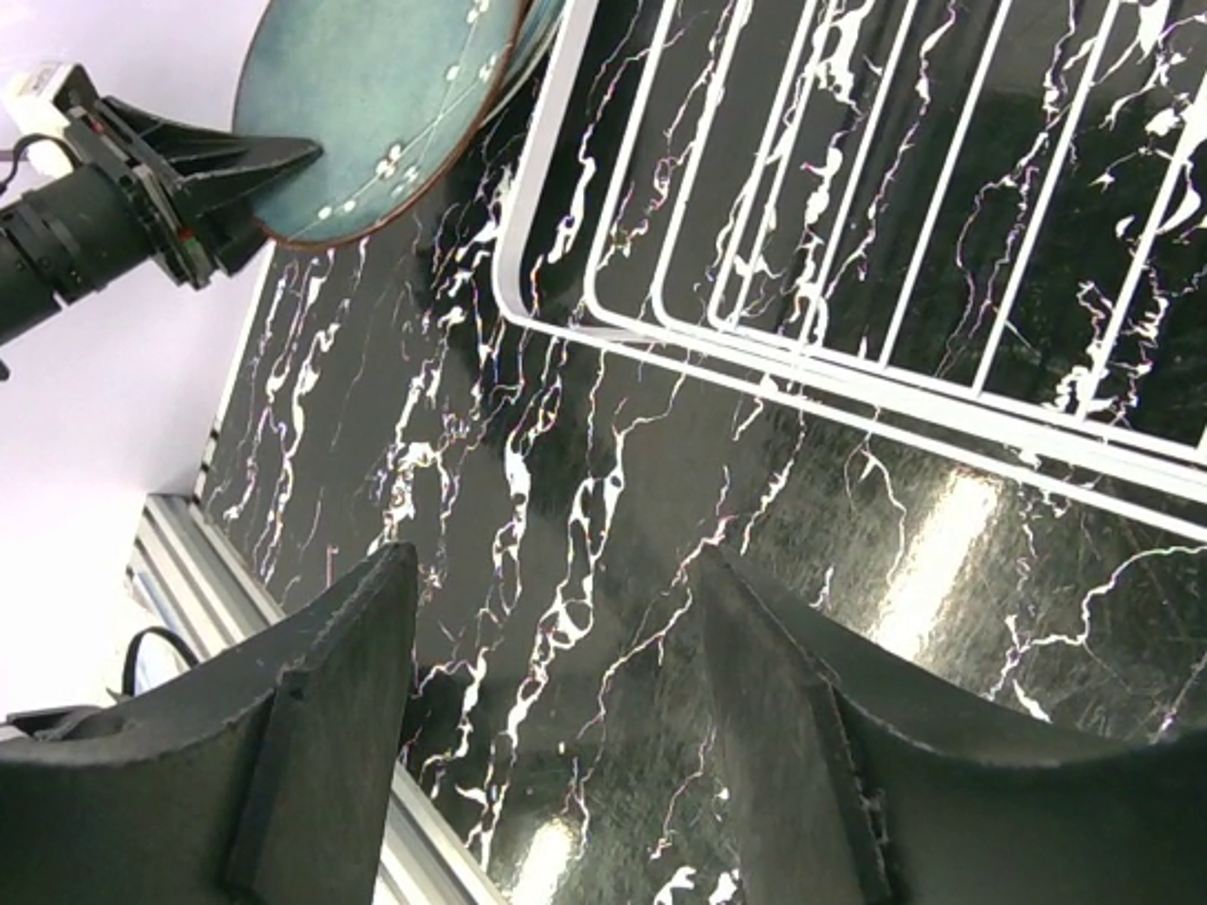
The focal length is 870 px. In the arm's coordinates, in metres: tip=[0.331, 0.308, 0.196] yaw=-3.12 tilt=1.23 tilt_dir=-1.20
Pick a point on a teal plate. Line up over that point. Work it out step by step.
Teal plate: at (383, 43)
Where the gripper would land: (955, 594)
Gap right in the image ≈ -0.246 m
Gap up in the image ≈ 0.303 m
Image right, in the arm's axes = (cos(yaw), sin(yaw)) = (cos(-3.12), sin(-3.12)) = (-1.000, -0.022)
Image up, in the arm's axes = (-sin(yaw), cos(yaw)) = (0.022, -1.000)
Move = gap right · image right + gap up · image up = -0.246 · (-1.000, -0.022) + 0.303 · (0.022, -1.000) = (0.253, -0.298) m
New position = tip + move = (0.331, 0.308) + (0.253, -0.298) = (0.584, 0.010) m
Length of the move = √(0.253² + (-0.298)²) = 0.391 m
Lined up already (within 0.02 m)? 0.391 ≥ 0.02, so no
